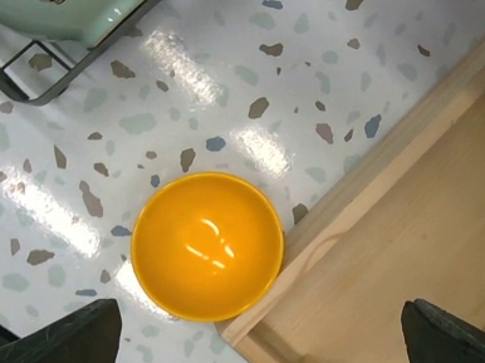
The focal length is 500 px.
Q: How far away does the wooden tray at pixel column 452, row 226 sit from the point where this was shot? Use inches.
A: ~18 in.
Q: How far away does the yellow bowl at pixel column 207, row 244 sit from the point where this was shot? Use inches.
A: ~15 in.
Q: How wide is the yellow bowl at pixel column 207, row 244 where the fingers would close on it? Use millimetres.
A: ~109 mm.
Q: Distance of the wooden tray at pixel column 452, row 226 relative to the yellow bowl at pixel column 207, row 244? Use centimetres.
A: ~23 cm.
